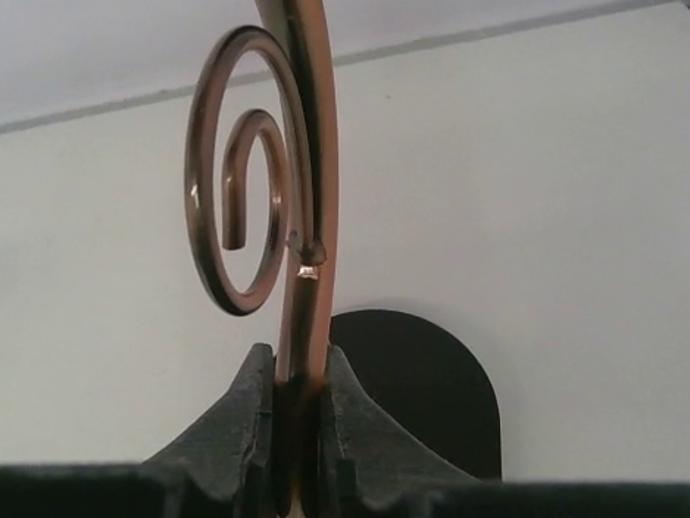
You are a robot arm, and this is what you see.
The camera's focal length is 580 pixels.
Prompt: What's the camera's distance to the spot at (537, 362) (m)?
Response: 0.302 m

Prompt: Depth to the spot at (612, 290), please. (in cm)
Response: 32.4 cm

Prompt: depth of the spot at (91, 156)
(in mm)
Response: 451 mm

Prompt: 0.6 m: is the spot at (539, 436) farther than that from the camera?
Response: no

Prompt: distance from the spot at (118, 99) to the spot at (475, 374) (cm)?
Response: 40.2 cm

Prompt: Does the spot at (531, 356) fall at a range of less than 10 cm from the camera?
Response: no

